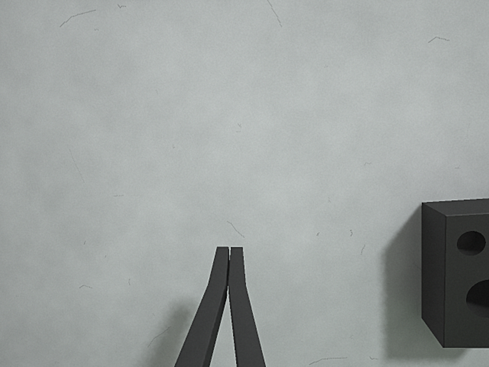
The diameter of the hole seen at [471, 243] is 1.3 cm.
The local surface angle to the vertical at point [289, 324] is 90 degrees.
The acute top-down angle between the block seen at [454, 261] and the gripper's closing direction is 84 degrees.
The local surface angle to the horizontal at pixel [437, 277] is 90 degrees.
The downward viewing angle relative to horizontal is 77 degrees.
